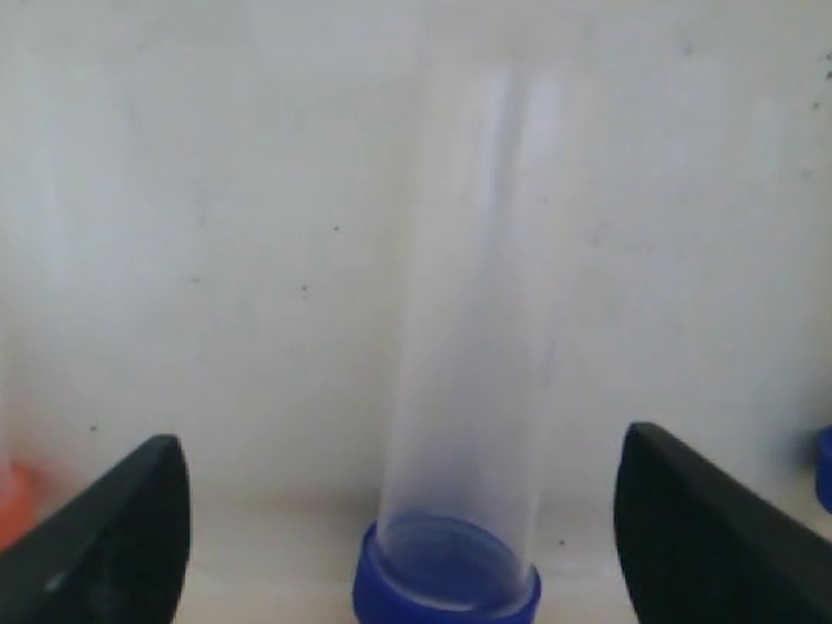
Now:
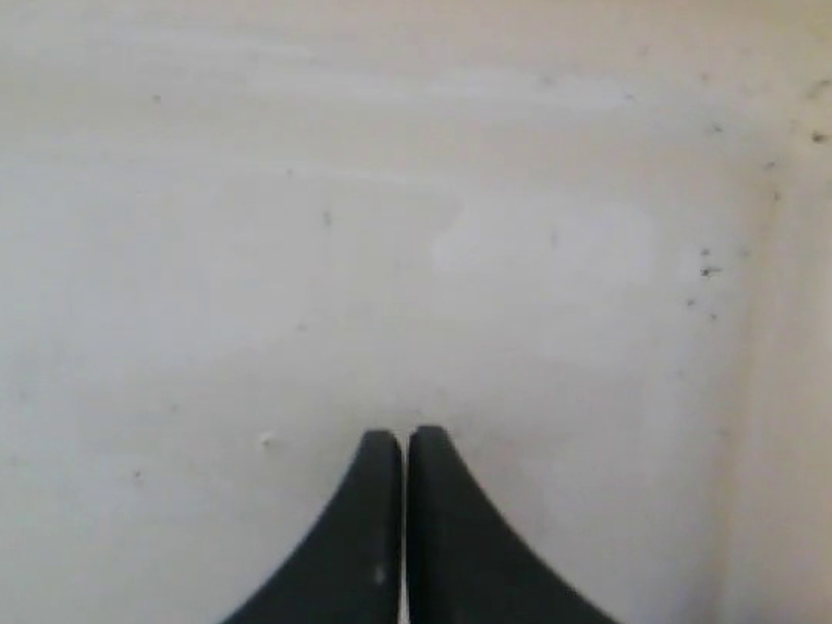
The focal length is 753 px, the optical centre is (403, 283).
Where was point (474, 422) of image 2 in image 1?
[615, 231]
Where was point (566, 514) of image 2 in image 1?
[700, 309]
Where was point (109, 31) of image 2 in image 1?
out of view
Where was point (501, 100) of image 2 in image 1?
out of view
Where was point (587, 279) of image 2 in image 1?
[719, 90]
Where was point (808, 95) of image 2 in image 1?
out of view
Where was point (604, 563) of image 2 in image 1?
[735, 351]
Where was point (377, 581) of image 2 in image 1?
on the gripper
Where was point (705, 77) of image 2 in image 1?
out of view
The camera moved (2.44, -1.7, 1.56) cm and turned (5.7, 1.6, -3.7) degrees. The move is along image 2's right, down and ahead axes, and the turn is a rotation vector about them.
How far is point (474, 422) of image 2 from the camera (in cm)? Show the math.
Same point in image 1: (615, 231)
Lens distortion: small
Corrected for the turn = (615, 231) rotated by (-5.7, -1.6, 3.7) degrees = (593, 319)
Shift in x = 593 - 474 = 119 px
Pixels from centre = 593 - 403 = 190 px
Depth = (focal length * move right - pixels from centre * move ahead) / shift = (753 * 2.44 - 190 * 1.56) / 119 = (1837.32 - 296.4) / 119 = 1540.92 / 119 = 12.9 cm
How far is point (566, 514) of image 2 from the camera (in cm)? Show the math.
Same point in image 1: (700, 309)
Lens distortion: small
Corrected for the turn = (700, 309) rotated by (-5.7, -1.6, 3.7) degrees = (674, 402)
Shift in y = 402 - 514 = -112 px
Pixels from centre = 402 - 283 = 119 px
Depth = (focal length * move down - pixels from centre * move ahead) / shift = (753 * (-1.7) - 119 * 1.56) / (-112) = (-1280.1 - 185.64) / (-112) = -1465.74 / (-112) = 13.1 cm
